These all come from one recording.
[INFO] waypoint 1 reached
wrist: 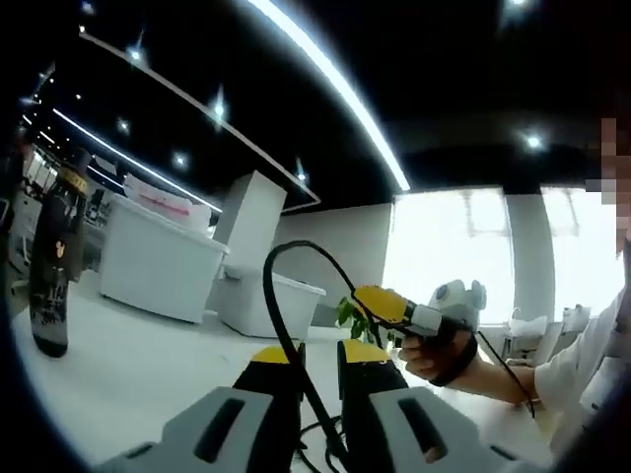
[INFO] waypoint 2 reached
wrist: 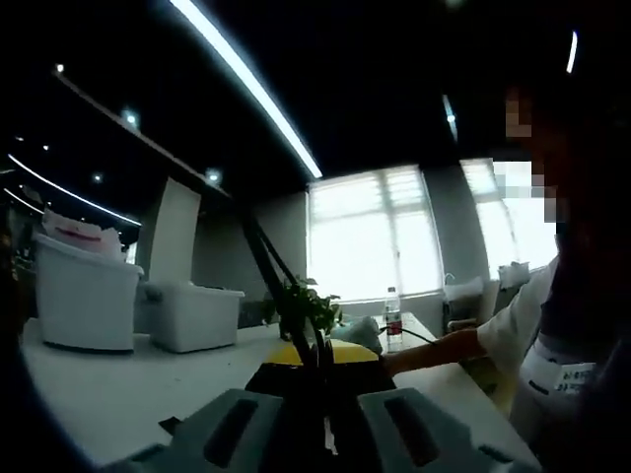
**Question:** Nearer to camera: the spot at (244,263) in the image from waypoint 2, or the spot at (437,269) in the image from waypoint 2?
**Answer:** The spot at (437,269) in the image from waypoint 2 is closer.

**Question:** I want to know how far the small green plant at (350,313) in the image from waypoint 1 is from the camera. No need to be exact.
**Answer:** 97 centimeters, roughly.

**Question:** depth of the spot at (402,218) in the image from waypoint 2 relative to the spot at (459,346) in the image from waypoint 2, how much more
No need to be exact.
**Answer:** That's about 227 centimeters.

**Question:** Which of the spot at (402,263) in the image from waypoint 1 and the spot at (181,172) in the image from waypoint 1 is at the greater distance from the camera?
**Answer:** I'd go with the spot at (181,172) in the image from waypoint 1.

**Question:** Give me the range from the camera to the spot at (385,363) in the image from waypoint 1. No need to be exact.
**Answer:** The camera is 8 centimeters from the spot at (385,363) in the image from waypoint 1.

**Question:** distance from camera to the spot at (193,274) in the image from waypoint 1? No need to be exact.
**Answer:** Looks like 52 centimeters.

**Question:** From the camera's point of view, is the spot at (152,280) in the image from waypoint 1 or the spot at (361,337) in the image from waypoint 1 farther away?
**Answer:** The spot at (361,337) in the image from waypoint 1 is deeper.

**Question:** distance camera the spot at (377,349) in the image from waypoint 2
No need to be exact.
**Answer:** The spot at (377,349) in the image from waypoint 2 sits about 30 centimeters away.

